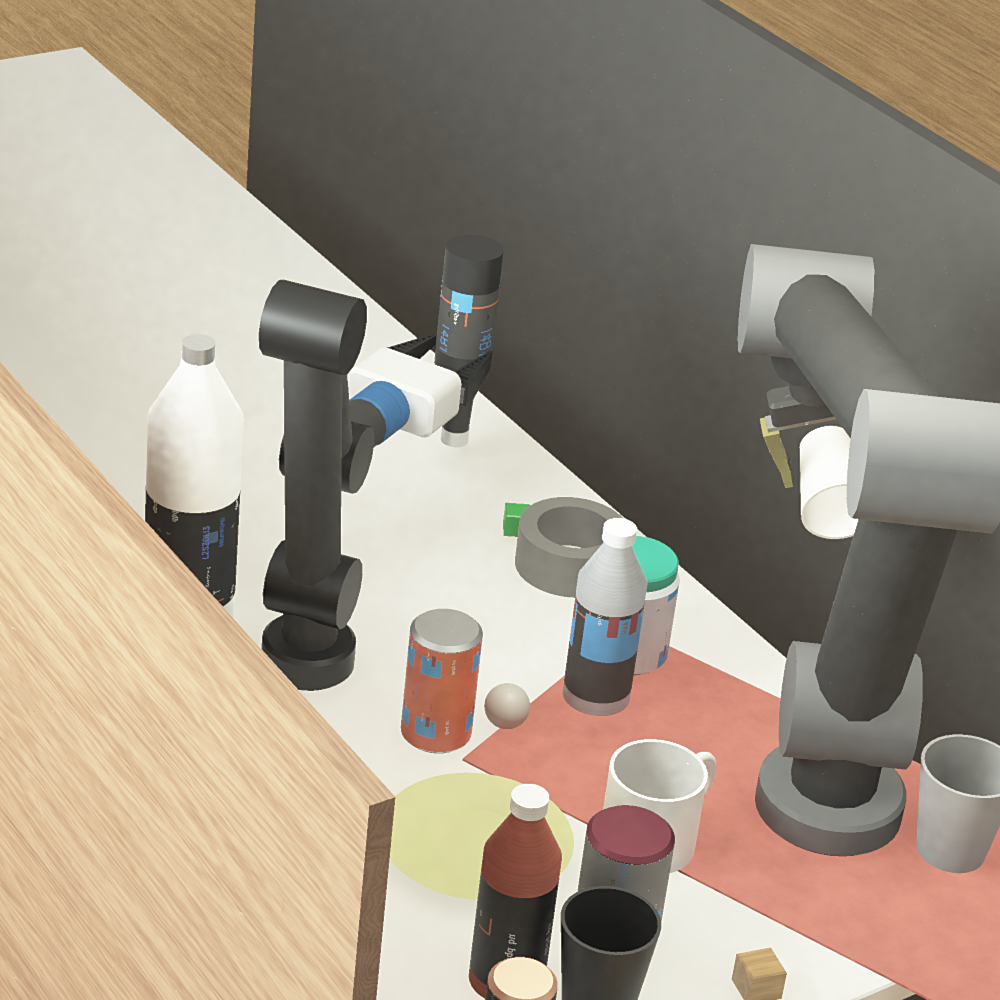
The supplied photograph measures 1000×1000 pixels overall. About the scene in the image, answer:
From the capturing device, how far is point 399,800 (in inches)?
92.23

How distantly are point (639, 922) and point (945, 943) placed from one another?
30.4cm

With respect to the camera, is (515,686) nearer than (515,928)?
No

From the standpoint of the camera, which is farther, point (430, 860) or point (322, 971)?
point (430, 860)

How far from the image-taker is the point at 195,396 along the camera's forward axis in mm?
2396

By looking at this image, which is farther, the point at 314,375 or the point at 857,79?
the point at 857,79

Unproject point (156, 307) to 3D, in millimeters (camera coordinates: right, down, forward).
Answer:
(-399, -223, 3072)

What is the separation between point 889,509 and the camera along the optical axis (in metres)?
2.04

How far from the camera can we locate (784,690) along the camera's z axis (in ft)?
7.77

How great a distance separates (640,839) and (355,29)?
1.70 meters

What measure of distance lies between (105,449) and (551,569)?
0.51m

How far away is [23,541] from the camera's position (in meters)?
2.14

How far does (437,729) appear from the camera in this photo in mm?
2406

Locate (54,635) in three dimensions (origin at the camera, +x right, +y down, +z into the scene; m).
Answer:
(-0.358, 0.109, 2.130)

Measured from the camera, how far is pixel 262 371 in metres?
2.97

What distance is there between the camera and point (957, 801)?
229.5 centimetres

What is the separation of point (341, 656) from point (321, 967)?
0.66 metres
